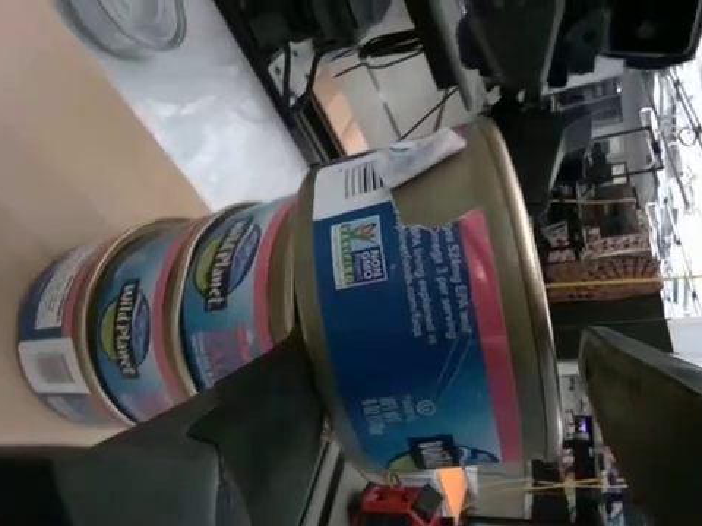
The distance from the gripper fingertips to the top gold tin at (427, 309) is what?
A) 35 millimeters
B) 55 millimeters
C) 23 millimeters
C) 23 millimeters
